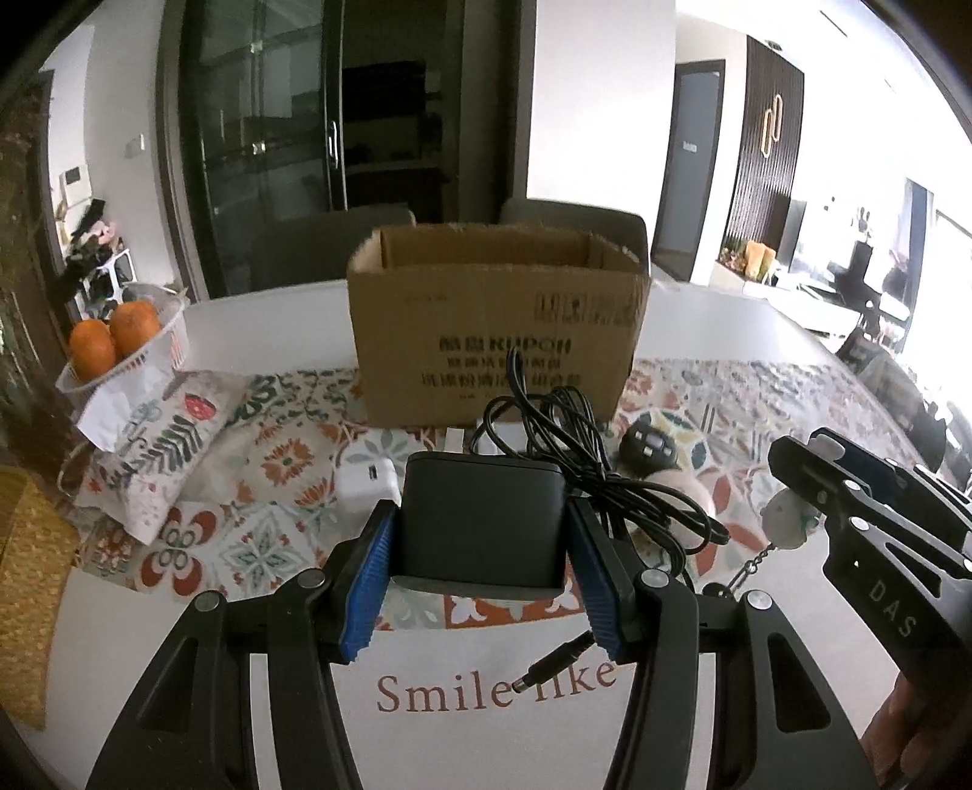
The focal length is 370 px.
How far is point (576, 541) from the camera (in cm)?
10.0
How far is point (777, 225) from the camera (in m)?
1.989
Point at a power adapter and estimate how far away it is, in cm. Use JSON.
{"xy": [480, 530], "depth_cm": 10.4}
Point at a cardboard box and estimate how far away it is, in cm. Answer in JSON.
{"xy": [443, 300], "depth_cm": 25.2}
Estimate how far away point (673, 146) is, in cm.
268.4
